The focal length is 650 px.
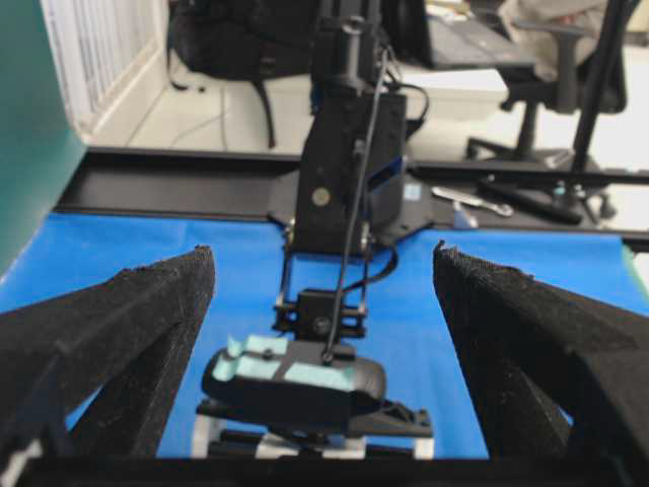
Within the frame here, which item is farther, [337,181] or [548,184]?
[548,184]

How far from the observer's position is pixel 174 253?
73.6cm

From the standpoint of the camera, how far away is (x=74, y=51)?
2.175 metres

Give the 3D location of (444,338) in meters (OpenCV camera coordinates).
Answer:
(0.126, 0.096, 0.620)

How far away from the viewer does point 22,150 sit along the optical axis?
75.1 cm

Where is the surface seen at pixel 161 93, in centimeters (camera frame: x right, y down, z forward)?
(-71.9, -68.8, 306.4)

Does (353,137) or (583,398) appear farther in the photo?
(353,137)

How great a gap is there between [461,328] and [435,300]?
0.537 m

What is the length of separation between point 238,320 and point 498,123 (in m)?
2.345

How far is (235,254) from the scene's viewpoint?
73.5 cm

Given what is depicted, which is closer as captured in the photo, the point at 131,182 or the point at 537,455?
the point at 537,455

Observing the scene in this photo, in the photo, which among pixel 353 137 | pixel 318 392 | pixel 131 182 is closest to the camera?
pixel 318 392

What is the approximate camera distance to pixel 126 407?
0.130 meters

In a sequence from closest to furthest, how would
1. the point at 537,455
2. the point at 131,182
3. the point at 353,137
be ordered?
1. the point at 537,455
2. the point at 353,137
3. the point at 131,182

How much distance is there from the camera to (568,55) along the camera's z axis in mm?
1897

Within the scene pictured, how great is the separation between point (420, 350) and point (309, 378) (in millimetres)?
317

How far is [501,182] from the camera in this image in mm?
909

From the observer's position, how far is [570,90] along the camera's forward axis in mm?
1945

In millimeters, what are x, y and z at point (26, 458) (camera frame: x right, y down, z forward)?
(-38, 29, 86)

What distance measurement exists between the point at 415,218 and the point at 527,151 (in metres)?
1.656

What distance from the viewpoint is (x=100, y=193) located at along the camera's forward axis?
852 mm

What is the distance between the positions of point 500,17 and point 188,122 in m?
1.319

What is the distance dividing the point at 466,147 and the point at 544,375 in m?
2.534
